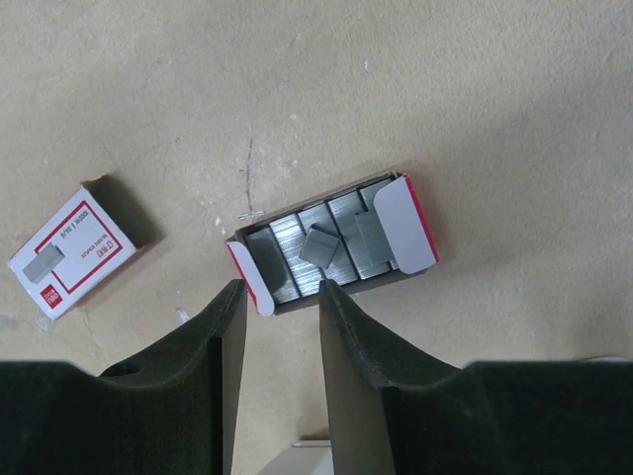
Say which is more distant from the camera: the spot at pixel (44, 142) or the spot at pixel (485, 163). Answer: the spot at pixel (44, 142)
Check whether the distance from the camera to the spot at pixel (180, 340) exceeds 180 mm. Answer: no
I want to know how far the spot at pixel (360, 454) is from the camera. Answer: ~65 mm
Taking depth into account, what's the distance between the spot at pixel (55, 65) and the spot at pixel (256, 419)? Answer: ~191 mm
How much further away from here is the spot at pixel (256, 419) than the spot at pixel (55, 65)? Answer: ~33 mm
Guess how far the spot at pixel (22, 56) is from the lens. Answer: ~183 mm
Give me the direct distance from the spot at pixel (22, 56) to the spot at pixel (360, 454). Answer: ~215 mm
